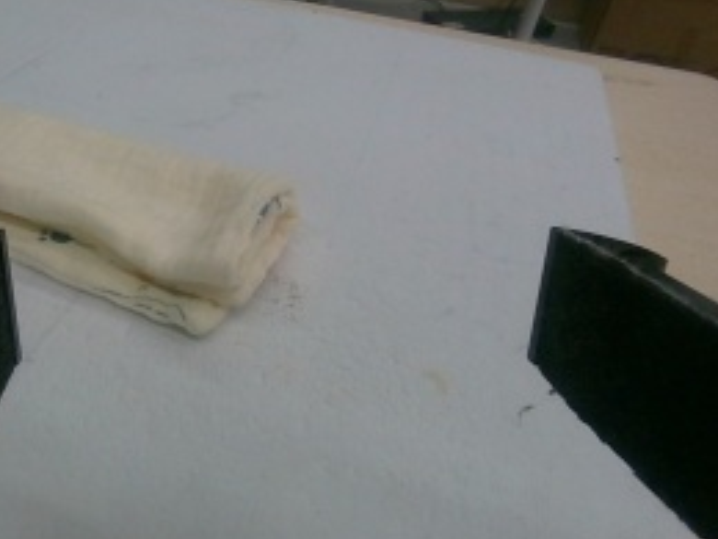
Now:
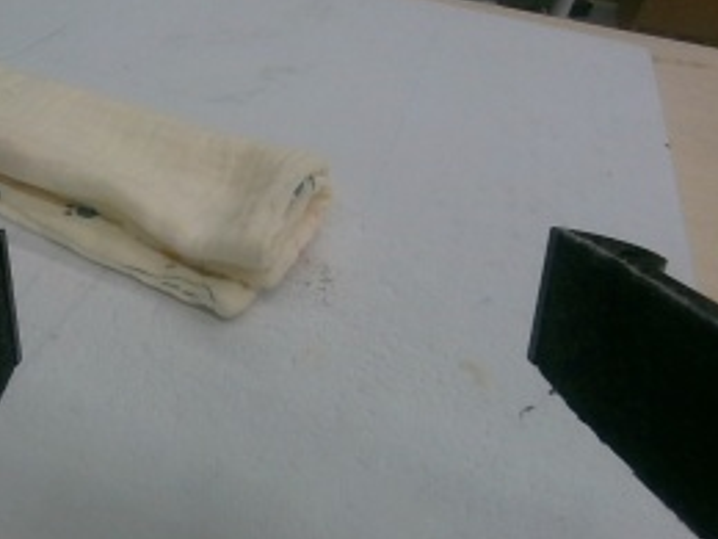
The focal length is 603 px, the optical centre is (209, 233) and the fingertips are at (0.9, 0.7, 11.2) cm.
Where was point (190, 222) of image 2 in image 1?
[161, 245]
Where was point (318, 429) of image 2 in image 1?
[288, 441]
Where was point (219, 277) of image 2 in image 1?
[190, 297]
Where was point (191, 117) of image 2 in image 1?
[163, 143]
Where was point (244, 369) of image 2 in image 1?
[215, 384]
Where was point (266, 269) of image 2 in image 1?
[235, 288]
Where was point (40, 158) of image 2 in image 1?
[14, 186]
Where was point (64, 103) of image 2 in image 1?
[38, 132]
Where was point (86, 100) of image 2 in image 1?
[60, 129]
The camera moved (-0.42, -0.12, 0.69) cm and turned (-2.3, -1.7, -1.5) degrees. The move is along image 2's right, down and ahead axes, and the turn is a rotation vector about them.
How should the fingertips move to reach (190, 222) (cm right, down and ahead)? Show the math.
Match in image 1: (161, 245)
Lens distortion: small
Without the rotation = (161, 245) rotated by (2.3, 1.7, 1.5) degrees = (179, 220)
Shift in x = 179 - 190 = -11 px
Pixels from centre = 179 - 209 = -30 px
Depth = (focal length × move right - pixels from centre × move ahead) / shift = (603 × (-0.42) - (-30) × 0.69) / (-11) = (-253.26 - (-20.7)) / (-11) = -232.56 / (-11) = 21.1 cm
Right of the camera = (x - centre x) × depth / focal length = (190 - 209) × 21.1 / 603 = -0.7 cm
Down from the camera = (y - centre y) × depth / focal length = (222 - 233) × 21.1 / 603 = -0.4 cm
Offset = (right, down, depth) - fingertips = (-0.7, -0.4, 21.1) - (0.9, 0.7, 11.2) = (-1.6, -1.1, 9.9) cm
Between the fingers? no
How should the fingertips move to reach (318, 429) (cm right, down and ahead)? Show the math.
Match in image 1: (288, 441)
Lens distortion: small
Without the rotation = (288, 441) rotated by (2.3, 1.7, 1.5) degrees = (300, 417)
Shift in x = 300 - 318 = -18 px
Pixels from centre = 300 - 209 = 91 px
Depth = (focal length × move right - pixels from centre × move ahead) / shift = (603 × (-0.42) - 91 × 0.69) / (-18) = (-253.26 - 62.79) / (-18) = -316.05 / (-18) = 17.6 cm
Right of the camera = (x - centre x) × depth / focal length = (318 - 209) × 17.6 / 603 = 3.2 cm
Down from the camera = (y - centre y) × depth / focal length = (429 - 233) × 17.6 / 603 = 5.7 cm
Offset = (right, down, depth) - fingertips = (3.2, 5.7, 17.6) - (0.9, 0.7, 11.2) = (2.3, 5.0, 6.4) cm
Between the fingers? no
